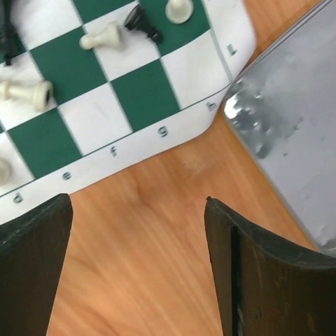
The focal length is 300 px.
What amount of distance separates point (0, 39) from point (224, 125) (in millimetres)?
154

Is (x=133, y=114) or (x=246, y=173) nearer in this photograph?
(x=133, y=114)

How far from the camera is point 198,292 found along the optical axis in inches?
9.97

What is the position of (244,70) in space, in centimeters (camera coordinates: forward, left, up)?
(20.6, -5.2, 6.6)

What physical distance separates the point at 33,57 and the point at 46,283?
0.136 metres

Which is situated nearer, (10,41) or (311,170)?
(10,41)

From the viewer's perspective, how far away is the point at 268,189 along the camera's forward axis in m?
0.241

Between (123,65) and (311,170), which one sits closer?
(123,65)

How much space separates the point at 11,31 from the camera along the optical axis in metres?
0.168

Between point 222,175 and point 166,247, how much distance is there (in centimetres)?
7.0

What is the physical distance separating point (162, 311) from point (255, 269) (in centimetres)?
19.9

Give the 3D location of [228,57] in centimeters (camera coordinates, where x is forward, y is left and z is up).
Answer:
(20.0, -4.0, 7.3)

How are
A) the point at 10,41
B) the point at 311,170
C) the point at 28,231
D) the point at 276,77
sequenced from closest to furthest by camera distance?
the point at 28,231
the point at 10,41
the point at 276,77
the point at 311,170

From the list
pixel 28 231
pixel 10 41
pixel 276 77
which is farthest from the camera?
pixel 276 77

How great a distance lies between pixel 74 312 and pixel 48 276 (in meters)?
0.147

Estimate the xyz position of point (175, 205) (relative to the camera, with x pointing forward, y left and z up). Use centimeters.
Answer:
(22.7, -0.5, -2.8)

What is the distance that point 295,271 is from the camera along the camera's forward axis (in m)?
0.057

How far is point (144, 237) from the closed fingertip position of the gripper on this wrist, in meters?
0.088

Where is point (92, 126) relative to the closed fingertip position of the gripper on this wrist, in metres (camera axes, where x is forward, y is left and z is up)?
(0.049, 0.035, 0.045)

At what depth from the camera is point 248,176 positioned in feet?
0.769

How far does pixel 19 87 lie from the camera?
177mm

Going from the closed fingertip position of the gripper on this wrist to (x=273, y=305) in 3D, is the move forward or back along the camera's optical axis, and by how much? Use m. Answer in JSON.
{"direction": "back", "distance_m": 0.081}

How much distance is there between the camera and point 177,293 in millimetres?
249

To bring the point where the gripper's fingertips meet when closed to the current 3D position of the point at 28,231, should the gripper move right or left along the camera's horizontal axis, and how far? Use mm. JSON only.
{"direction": "left", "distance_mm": 29}

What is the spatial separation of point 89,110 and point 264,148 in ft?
0.424

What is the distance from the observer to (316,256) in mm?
74

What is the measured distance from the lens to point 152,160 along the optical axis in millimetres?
214
